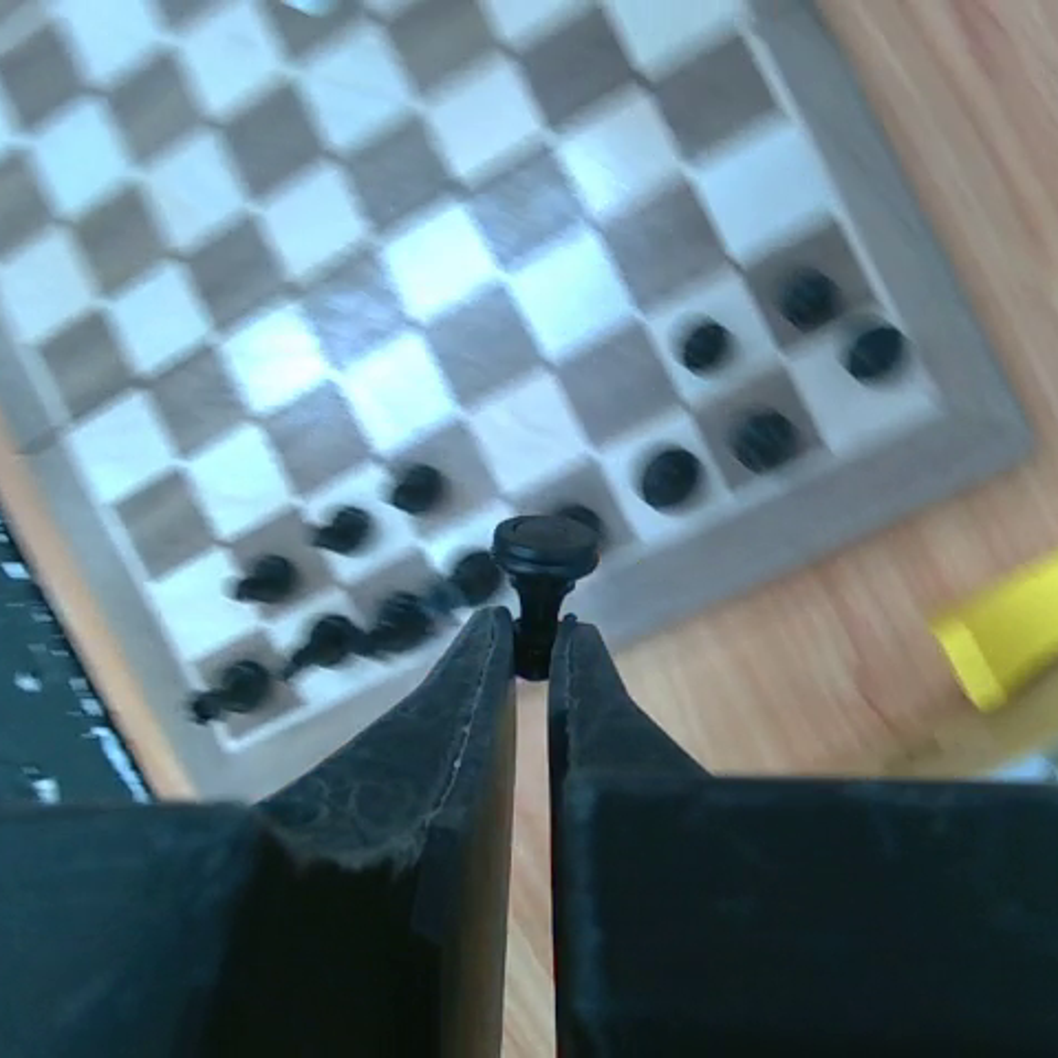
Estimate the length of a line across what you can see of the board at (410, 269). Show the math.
True span ~ 28.4 cm
Edges: (29, 451), (845, 62)
Apparent span = sqrt((845 - 29)**2 + (451 - 62)**2) = 904 px
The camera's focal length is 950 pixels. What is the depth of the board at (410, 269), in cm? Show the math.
Distance = focal length * true span / apparent span = 950 * 28.4 / 904 = 29.8 cm
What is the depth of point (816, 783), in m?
0.035
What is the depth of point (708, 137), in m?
0.268
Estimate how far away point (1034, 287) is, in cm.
28.0
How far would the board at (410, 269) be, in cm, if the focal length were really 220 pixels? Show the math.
Distance = focal length * true span / apparent span = 220 * 28.4 / 904 = 6.9 cm
